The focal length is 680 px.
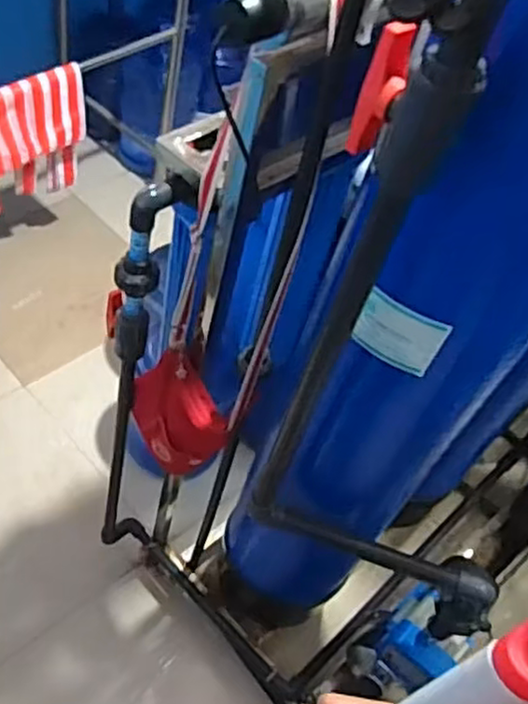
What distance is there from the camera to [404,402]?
93.5cm

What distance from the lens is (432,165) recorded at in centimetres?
61.1

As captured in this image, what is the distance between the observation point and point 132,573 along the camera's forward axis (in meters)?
1.49

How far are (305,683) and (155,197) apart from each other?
38.94 inches

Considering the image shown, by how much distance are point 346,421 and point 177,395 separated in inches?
9.55

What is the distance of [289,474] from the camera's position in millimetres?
1027

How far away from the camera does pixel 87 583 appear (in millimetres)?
1446

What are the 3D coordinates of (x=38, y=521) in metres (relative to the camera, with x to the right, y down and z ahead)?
(-0.540, 0.408, 1.531)

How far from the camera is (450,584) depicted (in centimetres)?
103.5

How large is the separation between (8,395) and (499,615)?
148.1 cm

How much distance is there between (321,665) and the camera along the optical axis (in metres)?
1.37

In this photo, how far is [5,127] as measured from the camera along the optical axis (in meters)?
1.66

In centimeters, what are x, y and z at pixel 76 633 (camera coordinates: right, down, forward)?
(-40.5, 60.7, 137.1)

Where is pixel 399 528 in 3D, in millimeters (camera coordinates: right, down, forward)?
(299, 420, 1646)

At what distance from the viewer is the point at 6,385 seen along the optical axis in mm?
1746
